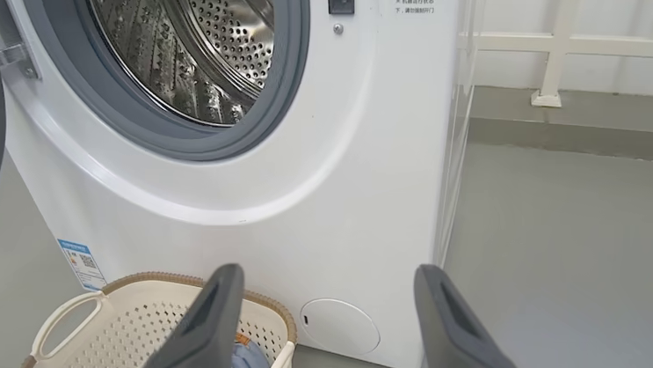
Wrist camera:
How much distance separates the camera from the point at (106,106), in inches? 19.3in
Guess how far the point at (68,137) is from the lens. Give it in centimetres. 53.2cm
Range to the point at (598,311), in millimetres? 623mm
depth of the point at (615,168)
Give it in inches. 38.1in
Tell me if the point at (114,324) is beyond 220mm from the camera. Yes
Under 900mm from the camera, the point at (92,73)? Yes
